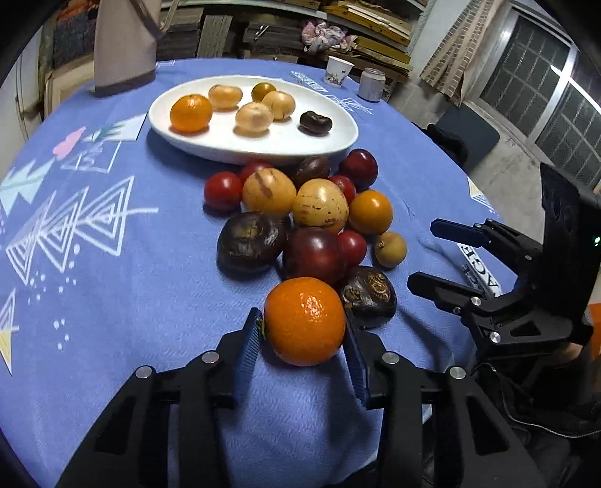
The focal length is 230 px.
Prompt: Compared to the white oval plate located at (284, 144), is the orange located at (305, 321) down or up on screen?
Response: down

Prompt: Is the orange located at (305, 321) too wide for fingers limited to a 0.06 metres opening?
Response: no

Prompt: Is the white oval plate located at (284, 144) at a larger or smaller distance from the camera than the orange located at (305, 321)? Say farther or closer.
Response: farther

